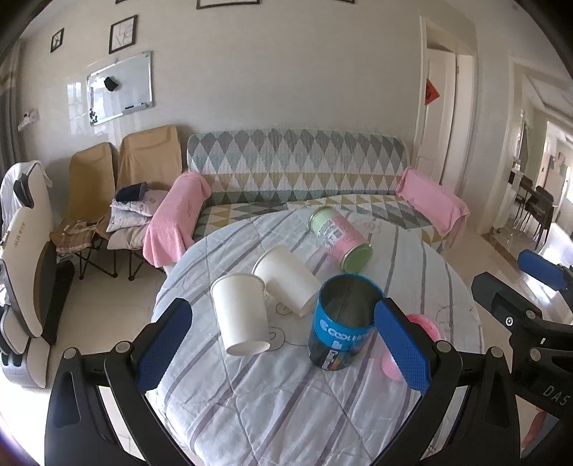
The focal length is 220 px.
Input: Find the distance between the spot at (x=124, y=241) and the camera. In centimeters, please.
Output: About 100.1 centimeters.
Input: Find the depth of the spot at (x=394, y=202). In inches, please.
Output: About 53.1 inches.
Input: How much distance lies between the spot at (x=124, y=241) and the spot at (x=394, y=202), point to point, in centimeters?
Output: About 170.1 centimeters.
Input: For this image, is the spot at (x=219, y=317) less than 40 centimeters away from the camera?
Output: Yep.
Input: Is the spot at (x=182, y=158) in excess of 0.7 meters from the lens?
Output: Yep.
